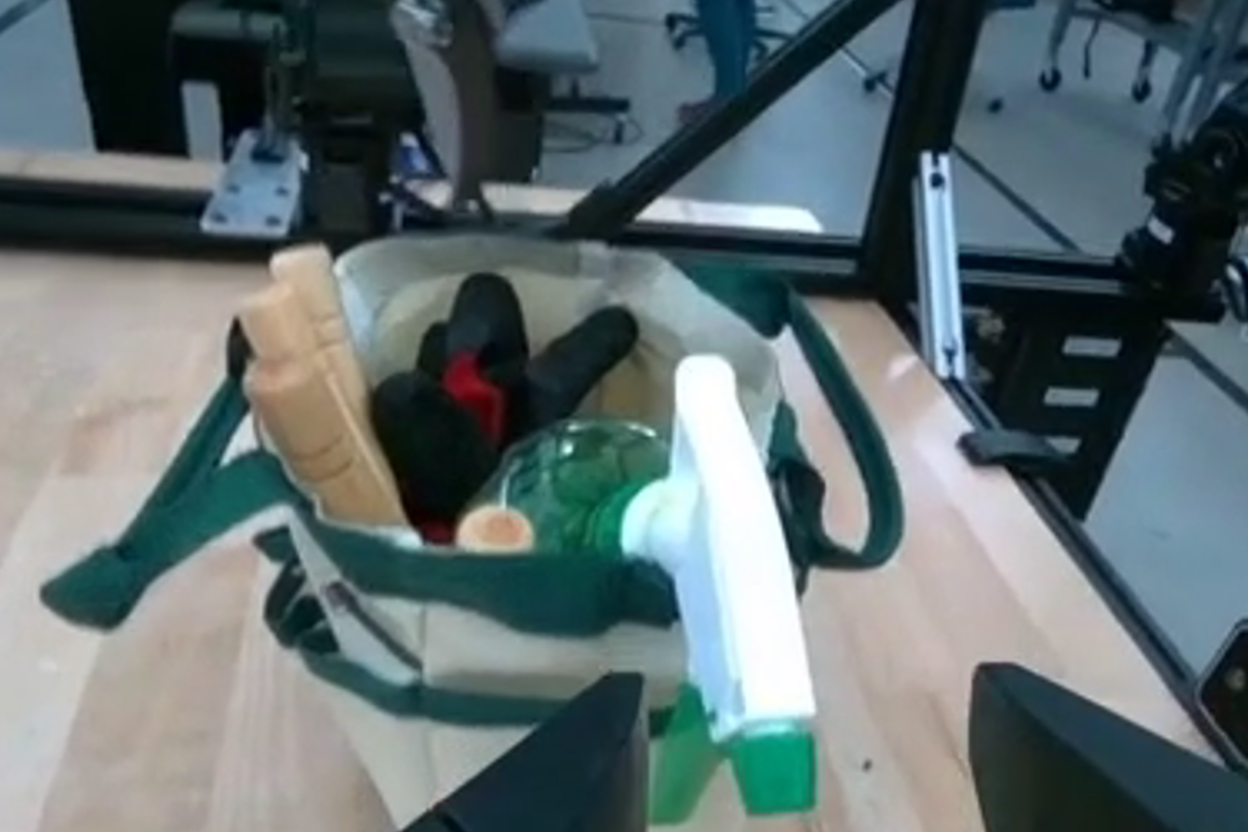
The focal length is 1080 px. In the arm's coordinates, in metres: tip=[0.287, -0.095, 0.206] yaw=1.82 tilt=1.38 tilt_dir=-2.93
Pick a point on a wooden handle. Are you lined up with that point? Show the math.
Wooden handle: pixel (321, 401)
Spot straight below the gripper: below the picture
Offset right in the picture ≈ -0.088 m
Offset up in the picture ≈ 0.129 m
Picture right, in the arm's axes = (cos(yaw), sin(yaw)) = (cos(1.82), sin(1.82)) = (-0.247, 0.969)
Picture up, in the arm's axes = (-sin(yaw), cos(yaw)) = (-0.969, -0.247)
Move = offset right × picture right + offset up × picture up = -0.088 × (-0.247, 0.969) + 0.129 × (-0.969, -0.247) = (-0.103, -0.117) m
Goal = tip + move = (0.287, -0.095) + (-0.103, -0.117) = (0.184, -0.212) m
Distance to move = √((-0.103)² + (-0.117)²) = 0.156 m
Lined up (within 0.02 m)? 0.156 ≥ 0.02, so no
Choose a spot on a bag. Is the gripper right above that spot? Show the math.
Bag: pixel (517, 587)
Spot straight below the gripper: below the picture
Offset right in the picture ≈ -0.040 m
Offset up in the picture ≈ 0.103 m
Picture right, in the arm's axes = (cos(yaw), sin(yaw)) = (cos(1.82), sin(1.82)) = (-0.247, 0.969)
Picture up, in the arm's axes = (-sin(yaw), cos(yaw)) = (-0.969, -0.247)
Move = offset right × picture right + offset up × picture up = -0.040 × (-0.247, 0.969) + 0.103 × (-0.969, -0.247) = (-0.090, -0.064) m
Goal = tip + move = (0.287, -0.095) + (-0.090, -0.064) = (0.197, -0.159) m
Distance to move = √((-0.090)² + (-0.064)²) = 0.110 m
Lined up (within 0.02 m)? 0.110 ≥ 0.02, so no
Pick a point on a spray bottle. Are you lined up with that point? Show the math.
Spray bottle: pixel (710, 574)
Spot straight below the gripper: below the picture
Offset right in the picture ≈ -0.003 m
Offset up in the picture ≈ 0.079 m
Picture right, in the arm's axes = (cos(yaw), sin(yaw)) = (cos(1.82), sin(1.82)) = (-0.247, 0.969)
Picture up, in the arm's axes = (-sin(yaw), cos(yaw)) = (-0.969, -0.247)
Move = offset right × picture right + offset up × picture up = -0.003 × (-0.247, 0.969) + 0.079 × (-0.969, -0.247) = (-0.076, -0.022) m
Goal = tip + move = (0.287, -0.095) + (-0.076, -0.022) = (0.211, -0.117) m
Distance to move = √((-0.076)² + (-0.022)²) = 0.079 m
Lined up (within 0.02 m)? 0.079 ≥ 0.02, so no
